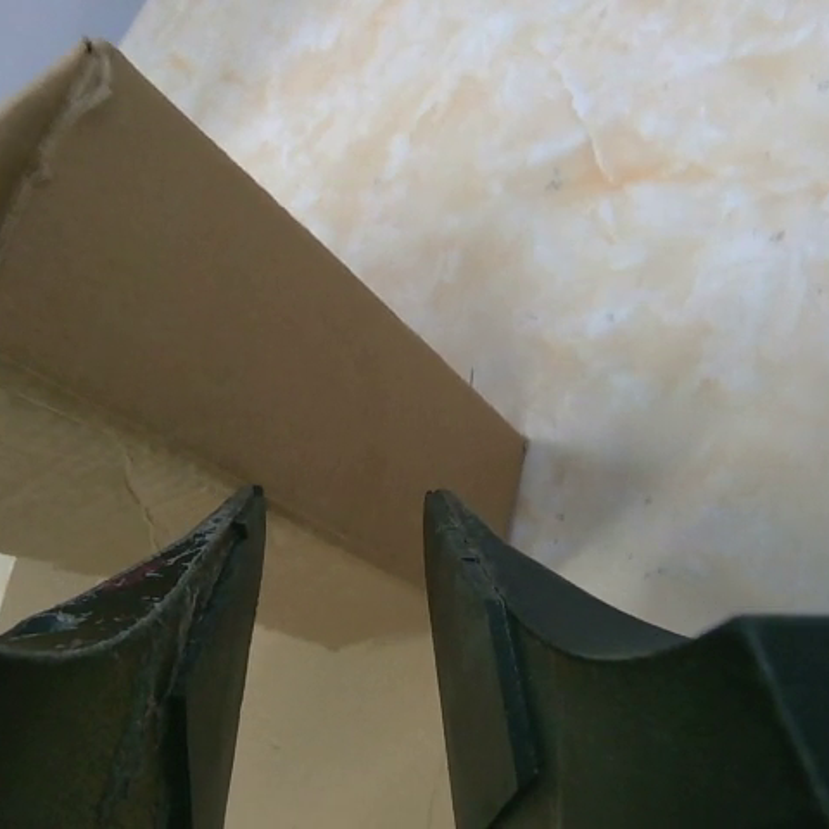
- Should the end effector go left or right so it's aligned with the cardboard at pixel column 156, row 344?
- left
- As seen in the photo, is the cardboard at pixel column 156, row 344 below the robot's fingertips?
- no
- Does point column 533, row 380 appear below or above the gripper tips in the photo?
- above
